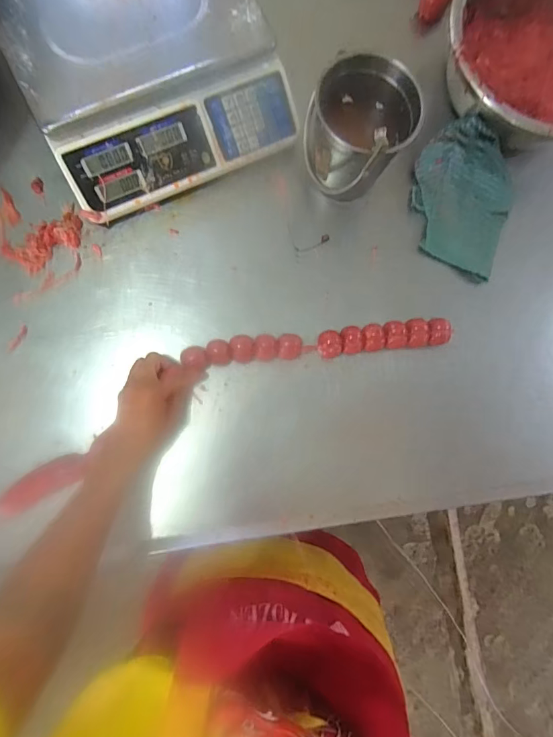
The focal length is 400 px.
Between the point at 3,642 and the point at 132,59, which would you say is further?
the point at 132,59

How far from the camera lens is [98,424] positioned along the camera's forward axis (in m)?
0.554

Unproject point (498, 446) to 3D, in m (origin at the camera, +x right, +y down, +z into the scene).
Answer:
(0.356, 0.124, 0.646)

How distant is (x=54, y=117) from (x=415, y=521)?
144.1cm

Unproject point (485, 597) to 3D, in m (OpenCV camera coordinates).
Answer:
(0.723, 0.790, 1.395)

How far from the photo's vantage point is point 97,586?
480 millimetres

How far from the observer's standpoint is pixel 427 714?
1318 millimetres

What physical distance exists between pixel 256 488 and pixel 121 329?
0.292 metres

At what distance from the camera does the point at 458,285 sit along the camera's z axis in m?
0.619

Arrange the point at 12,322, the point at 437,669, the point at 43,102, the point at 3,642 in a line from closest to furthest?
the point at 3,642, the point at 43,102, the point at 12,322, the point at 437,669

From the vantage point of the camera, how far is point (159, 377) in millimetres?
517

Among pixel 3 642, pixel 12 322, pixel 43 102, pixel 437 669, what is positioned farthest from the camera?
pixel 437 669

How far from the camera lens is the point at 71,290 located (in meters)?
0.566

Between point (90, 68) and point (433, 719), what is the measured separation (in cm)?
187.3

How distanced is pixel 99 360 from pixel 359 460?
0.396 meters

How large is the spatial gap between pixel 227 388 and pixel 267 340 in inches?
3.48

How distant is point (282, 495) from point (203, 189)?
0.459m

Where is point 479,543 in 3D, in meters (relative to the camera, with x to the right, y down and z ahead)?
(0.707, 0.609, 1.405)

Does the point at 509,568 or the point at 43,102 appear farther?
the point at 509,568

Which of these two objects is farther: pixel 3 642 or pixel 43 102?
pixel 43 102

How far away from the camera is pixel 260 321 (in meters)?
0.587

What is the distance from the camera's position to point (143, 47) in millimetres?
505

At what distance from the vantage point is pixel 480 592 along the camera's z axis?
4.580ft
